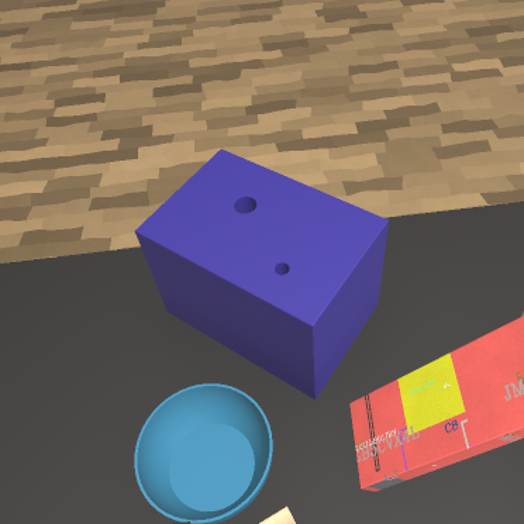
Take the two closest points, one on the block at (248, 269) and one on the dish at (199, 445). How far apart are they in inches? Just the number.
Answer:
1.0
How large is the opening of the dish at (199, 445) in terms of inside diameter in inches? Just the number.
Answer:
2.4
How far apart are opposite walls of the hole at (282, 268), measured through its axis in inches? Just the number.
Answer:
0.3
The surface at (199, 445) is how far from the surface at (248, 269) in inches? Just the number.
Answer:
3.7
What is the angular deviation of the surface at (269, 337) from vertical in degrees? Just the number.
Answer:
0
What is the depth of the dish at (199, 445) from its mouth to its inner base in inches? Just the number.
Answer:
0.9
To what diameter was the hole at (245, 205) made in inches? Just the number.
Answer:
0.5
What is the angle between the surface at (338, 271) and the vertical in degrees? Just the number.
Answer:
89
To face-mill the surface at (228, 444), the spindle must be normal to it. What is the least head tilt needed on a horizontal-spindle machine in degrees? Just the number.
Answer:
90
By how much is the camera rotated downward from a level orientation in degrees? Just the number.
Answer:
52
